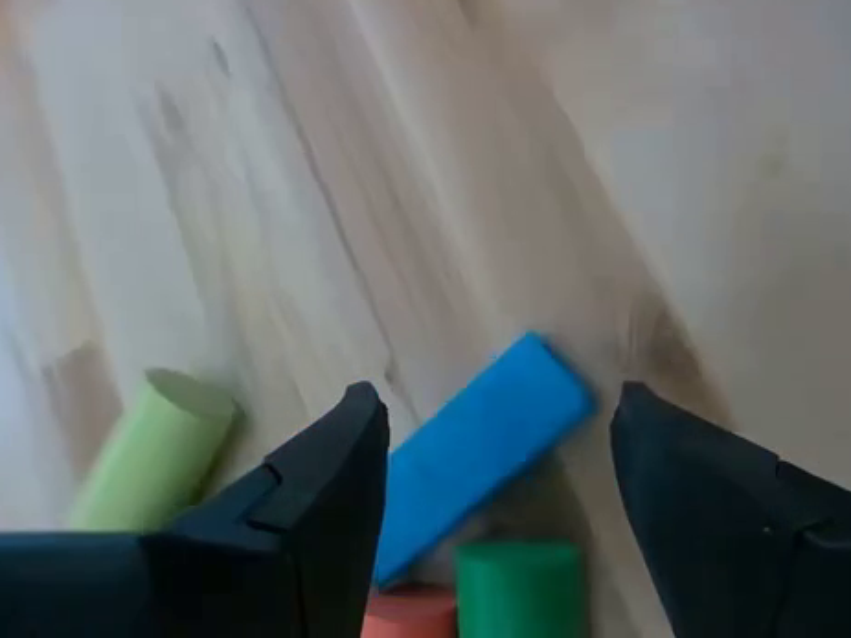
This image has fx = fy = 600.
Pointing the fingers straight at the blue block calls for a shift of 0.1 centimeters to the left and 2.8 centimeters down.
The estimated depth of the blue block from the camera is 15.1 centimeters.
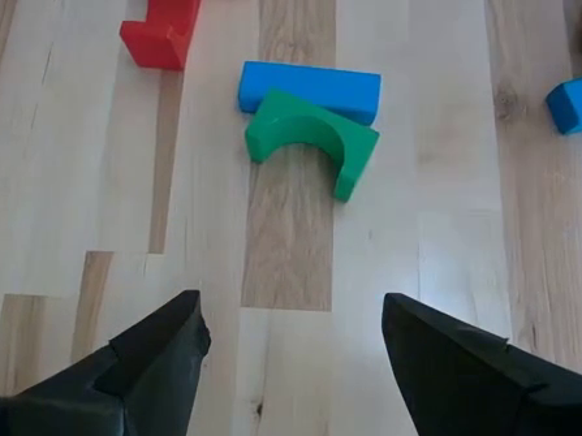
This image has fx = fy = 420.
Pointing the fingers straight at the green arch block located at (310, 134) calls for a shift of 1.6 centimeters to the right and 2.7 centimeters up.
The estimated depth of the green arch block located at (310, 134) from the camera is 22.4 centimeters.
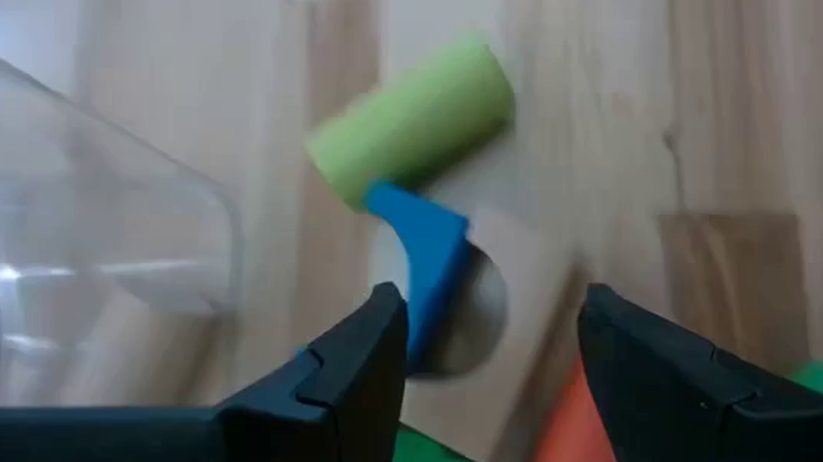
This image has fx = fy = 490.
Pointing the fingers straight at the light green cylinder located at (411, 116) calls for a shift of 2.0 centimeters to the left and 3.6 centimeters up.
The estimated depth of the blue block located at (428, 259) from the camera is 13.3 centimeters.
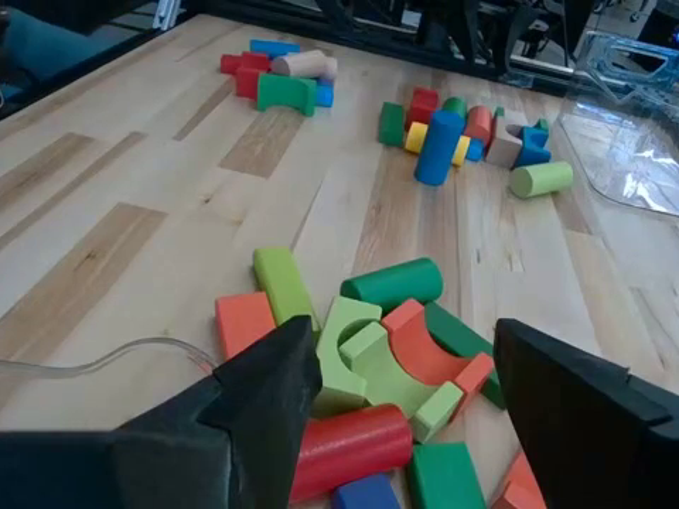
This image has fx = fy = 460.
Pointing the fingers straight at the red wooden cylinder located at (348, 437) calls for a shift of 1.9 centimeters to the left and 9.0 centimeters down.
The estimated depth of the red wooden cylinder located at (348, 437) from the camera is 20.0 centimeters.
